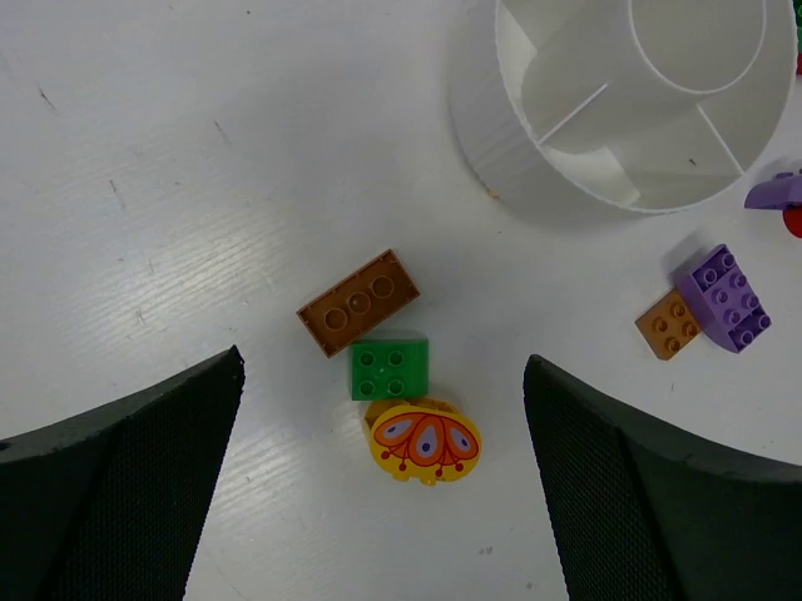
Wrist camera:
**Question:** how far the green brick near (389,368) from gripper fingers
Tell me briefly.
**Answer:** Distance is 12.4 centimeters.

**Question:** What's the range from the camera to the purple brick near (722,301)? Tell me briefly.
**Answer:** Estimated at 30.0 centimeters.

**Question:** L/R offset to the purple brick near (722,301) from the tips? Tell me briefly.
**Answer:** Around 20.4 centimeters right.

